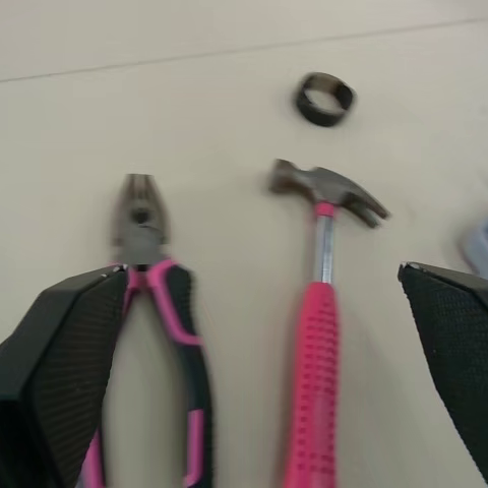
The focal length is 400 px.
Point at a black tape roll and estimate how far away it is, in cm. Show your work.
Pixel: (320, 81)
Edges: (299, 87), (348, 112)
Apparent size = sqrt((348 - 299)^2 + (112 - 87)^2) = 55 px
Real size: about 4.1 cm
Distance from the camera = focal length * real size / apparent size = 400 * 4.1 / 55 = 29.8 cm
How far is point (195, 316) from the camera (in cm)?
19.7
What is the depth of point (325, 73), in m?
0.296
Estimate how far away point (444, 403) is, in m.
0.082
